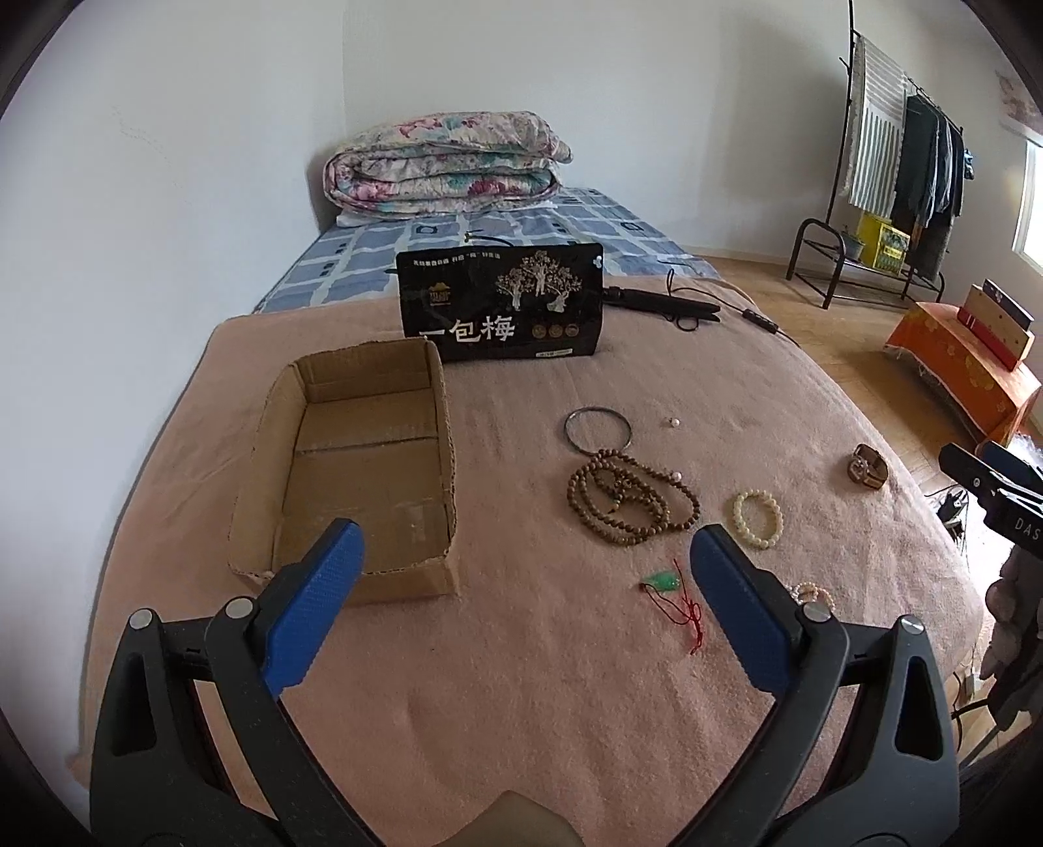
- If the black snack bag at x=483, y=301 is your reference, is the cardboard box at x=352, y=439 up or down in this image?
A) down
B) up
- A)
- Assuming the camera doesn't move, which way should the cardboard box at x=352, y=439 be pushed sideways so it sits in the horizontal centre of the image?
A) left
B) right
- B)
